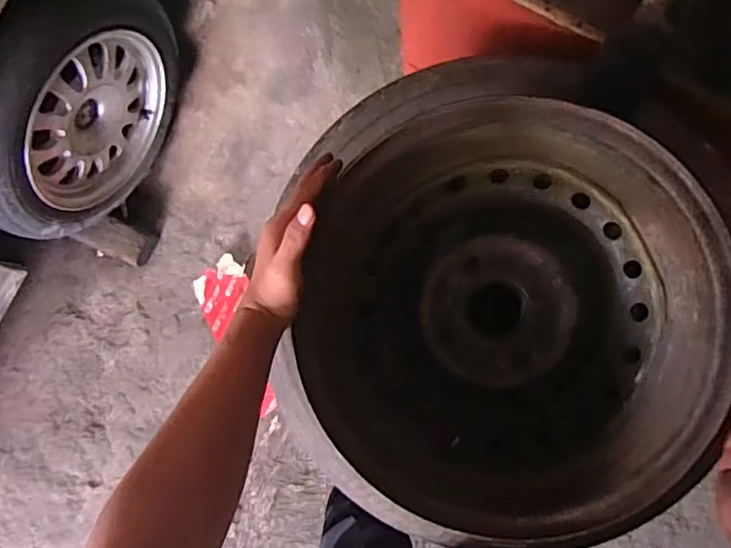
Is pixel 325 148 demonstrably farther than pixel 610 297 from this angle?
Yes

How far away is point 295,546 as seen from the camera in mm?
1292

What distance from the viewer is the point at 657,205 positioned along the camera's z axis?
20.59 inches

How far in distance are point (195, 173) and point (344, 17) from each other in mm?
523

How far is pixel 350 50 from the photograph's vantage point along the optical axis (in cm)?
137.1

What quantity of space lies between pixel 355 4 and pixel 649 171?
102.5 cm

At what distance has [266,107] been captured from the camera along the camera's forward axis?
148.8 cm

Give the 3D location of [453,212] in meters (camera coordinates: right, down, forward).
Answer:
(0.097, -0.068, 0.649)

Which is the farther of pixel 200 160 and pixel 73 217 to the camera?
pixel 200 160

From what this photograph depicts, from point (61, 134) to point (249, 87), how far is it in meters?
0.487

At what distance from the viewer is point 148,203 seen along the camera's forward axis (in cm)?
149.0

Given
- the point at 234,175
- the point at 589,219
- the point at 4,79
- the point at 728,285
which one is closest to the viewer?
the point at 728,285

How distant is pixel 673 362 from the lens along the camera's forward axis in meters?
0.541

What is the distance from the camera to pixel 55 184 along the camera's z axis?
1206mm

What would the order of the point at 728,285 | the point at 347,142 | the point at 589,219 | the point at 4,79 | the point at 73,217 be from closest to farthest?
the point at 728,285 → the point at 589,219 → the point at 347,142 → the point at 4,79 → the point at 73,217

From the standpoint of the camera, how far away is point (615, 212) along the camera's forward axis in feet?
1.901

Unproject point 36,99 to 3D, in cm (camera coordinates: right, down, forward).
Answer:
(-58.3, -31.0, 105.1)

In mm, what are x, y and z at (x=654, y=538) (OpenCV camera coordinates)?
(613, 560, 1244)

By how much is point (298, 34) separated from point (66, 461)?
48.20 inches

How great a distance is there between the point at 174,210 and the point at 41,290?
1.303 feet

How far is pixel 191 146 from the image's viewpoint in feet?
4.855

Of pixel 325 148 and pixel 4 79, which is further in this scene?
pixel 4 79

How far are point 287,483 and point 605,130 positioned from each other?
1.067 metres
